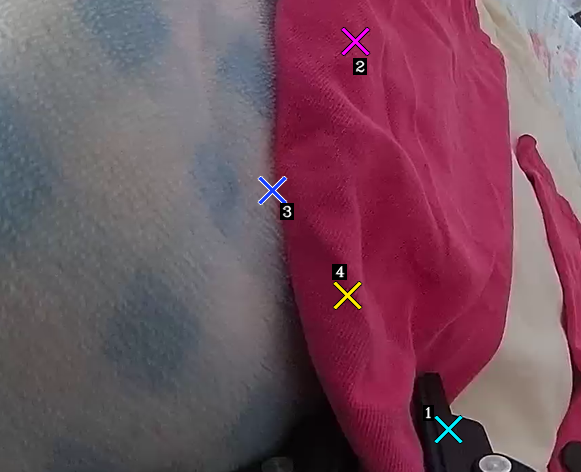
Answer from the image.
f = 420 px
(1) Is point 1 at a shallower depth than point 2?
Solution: yep
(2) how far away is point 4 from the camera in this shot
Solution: 3.2 in
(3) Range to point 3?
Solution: 3.5 in
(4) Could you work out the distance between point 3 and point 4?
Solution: 1.1 in
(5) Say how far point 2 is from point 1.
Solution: 3.8 in
